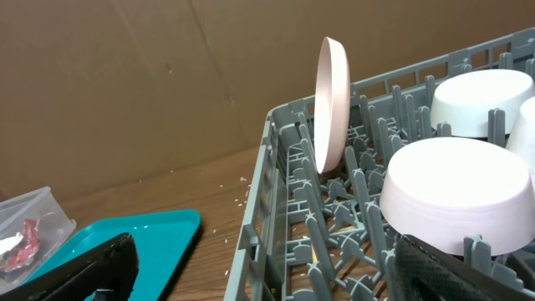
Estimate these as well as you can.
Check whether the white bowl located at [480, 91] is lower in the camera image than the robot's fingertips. No.
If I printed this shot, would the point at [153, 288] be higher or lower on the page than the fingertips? In the shot, the point at [153, 288] appears lower than the fingertips.
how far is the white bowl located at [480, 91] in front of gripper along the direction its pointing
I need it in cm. 25.5 cm from the fingertips.
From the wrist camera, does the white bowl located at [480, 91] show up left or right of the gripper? My answer: right.
